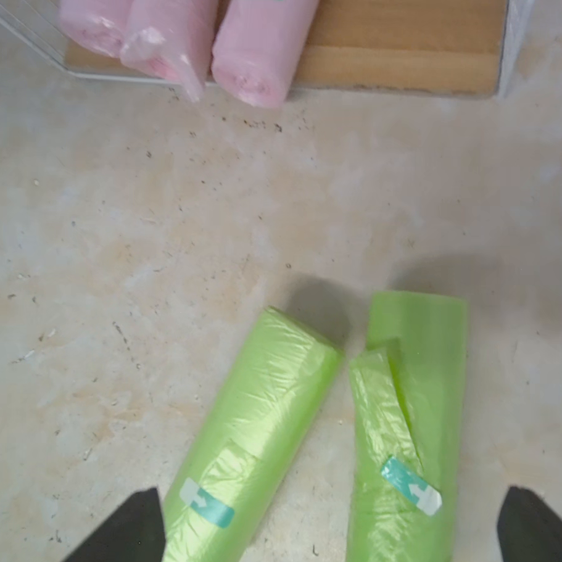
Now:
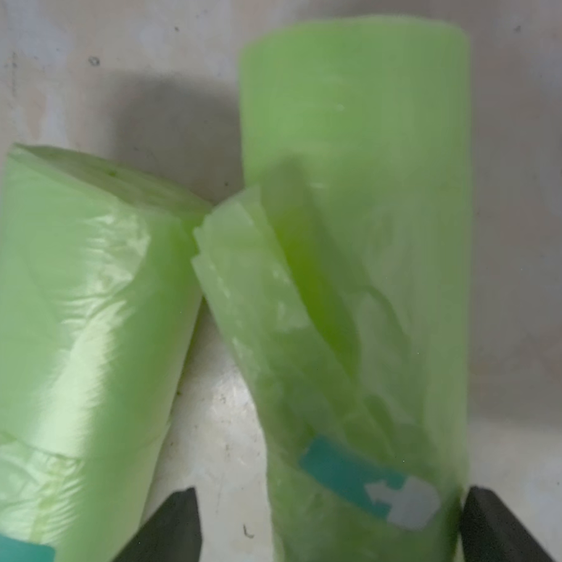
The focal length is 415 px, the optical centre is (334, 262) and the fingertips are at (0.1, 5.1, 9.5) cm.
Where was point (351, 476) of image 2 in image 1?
[403, 479]
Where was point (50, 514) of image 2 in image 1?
[242, 489]
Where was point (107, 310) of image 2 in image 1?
[297, 387]
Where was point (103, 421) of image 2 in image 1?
[281, 442]
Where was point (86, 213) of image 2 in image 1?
[299, 342]
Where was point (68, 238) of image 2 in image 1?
[286, 351]
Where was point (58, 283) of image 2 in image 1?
[278, 371]
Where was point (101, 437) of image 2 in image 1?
[277, 451]
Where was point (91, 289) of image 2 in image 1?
[293, 376]
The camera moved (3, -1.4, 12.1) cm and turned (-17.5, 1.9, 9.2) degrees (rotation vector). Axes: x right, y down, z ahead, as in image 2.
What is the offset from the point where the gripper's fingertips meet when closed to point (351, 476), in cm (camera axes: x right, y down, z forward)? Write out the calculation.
Same point in image 1: (403, 479)
Lens distortion: small, but non-square pixels can throw off triangulation
Depth ≈ 7.7 cm
Right of the camera ≈ 0.3 cm
Down from the camera ≈ 3.7 cm
Offset = (right, down, depth) − fingertips = (0.3, 3.7, 7.7) − (0.1, 5.1, 9.5) = (0.2, -1.4, -1.8) cm
Is that point where the fingertips would close? no
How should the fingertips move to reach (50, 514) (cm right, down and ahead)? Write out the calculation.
Same point in image 1: (242, 489)
Lens distortion: small
With the camera's turn undone = (242, 489) rotated by (17.5, -1.9, -9.2) degrees = (263, 356)
Disparity in x = 263 − 50 = 213 px
Pixels from centre = 263 − 334 = -71 px
Depth = (focal length × move right − pixels from centre × move ahead) / disparity = (415 × 3 − (-71) × 12.1) / 213 = (1245 − (-859.1)) / 213 = 2104.1 / 213 = 9.9 cm
Right of the camera ≈ -6.7 cm
Down from the camera ≈ 5.6 cm
Offset = (right, down, depth) − fingertips = (-6.7, 5.6, 9.9) − (0.1, 5.1, 9.5) = (-6.8, 0.5, 0.4) cm
Is that point where the fingertips would close? no
